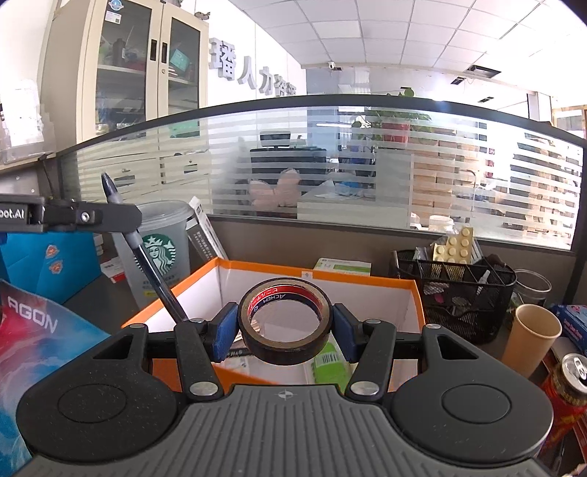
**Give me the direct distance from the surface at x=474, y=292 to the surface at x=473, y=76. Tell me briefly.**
202.5 inches

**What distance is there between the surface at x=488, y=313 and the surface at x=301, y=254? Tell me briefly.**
Best guess: 13.3 inches.

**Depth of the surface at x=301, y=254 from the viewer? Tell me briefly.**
Roughly 19.7 inches from the viewpoint.

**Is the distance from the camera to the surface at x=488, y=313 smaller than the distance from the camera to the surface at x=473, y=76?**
yes

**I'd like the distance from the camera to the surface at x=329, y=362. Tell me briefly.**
That's 11.1 inches.

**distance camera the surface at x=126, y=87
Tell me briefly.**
I'd say 33.7 inches.

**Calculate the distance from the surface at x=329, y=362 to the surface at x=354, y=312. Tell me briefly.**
Approximately 3.8 inches.

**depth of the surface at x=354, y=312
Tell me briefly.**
The surface at x=354, y=312 sits about 14.0 inches away.

